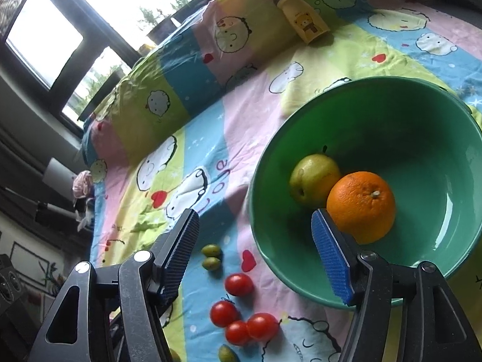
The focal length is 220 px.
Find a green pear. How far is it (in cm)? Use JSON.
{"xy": [314, 175], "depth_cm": 19.4}
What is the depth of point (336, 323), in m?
0.136
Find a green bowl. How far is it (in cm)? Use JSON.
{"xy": [406, 130], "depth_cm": 19.2}
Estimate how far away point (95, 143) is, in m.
0.591
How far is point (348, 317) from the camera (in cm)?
13.6
